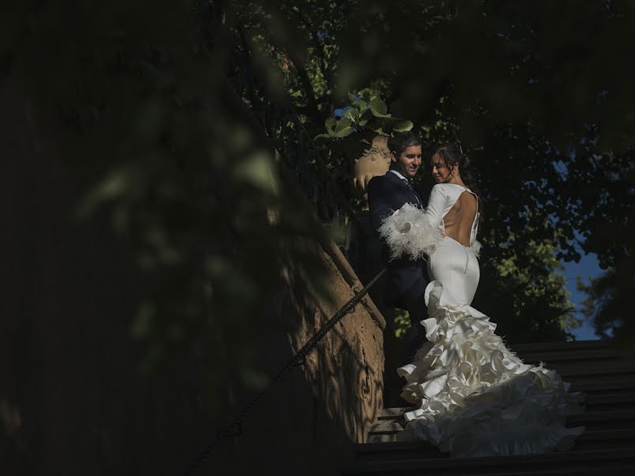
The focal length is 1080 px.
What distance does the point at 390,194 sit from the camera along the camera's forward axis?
28.1ft

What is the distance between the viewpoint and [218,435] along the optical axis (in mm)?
4755

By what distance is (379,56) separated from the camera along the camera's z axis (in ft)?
11.1

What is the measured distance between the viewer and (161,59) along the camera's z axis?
3.10m

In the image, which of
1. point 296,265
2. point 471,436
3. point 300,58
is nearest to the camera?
point 296,265

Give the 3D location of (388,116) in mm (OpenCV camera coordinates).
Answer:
(645, -1106, 9837)

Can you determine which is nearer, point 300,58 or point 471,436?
point 300,58

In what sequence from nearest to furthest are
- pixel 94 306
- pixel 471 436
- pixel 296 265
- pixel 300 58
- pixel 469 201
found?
1. pixel 296 265
2. pixel 300 58
3. pixel 94 306
4. pixel 471 436
5. pixel 469 201

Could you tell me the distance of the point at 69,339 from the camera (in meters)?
3.46

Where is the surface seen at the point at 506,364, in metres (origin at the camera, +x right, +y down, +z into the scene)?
(1.28, 0.86, 7.31)

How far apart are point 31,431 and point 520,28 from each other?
192 centimetres

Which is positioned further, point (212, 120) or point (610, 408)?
point (610, 408)

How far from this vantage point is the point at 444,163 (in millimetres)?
8309

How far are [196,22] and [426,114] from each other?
10477 millimetres

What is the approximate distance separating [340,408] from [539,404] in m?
1.31

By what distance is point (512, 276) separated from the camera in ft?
63.8

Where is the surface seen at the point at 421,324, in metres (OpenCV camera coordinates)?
(0.79, 0.65, 8.21)

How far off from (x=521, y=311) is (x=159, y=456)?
11.4 m

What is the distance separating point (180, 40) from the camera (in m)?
2.40

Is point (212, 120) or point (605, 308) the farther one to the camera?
point (605, 308)

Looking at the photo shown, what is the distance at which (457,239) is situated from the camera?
8.34 m

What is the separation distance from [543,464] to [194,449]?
2829 millimetres

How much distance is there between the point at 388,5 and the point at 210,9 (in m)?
2.65
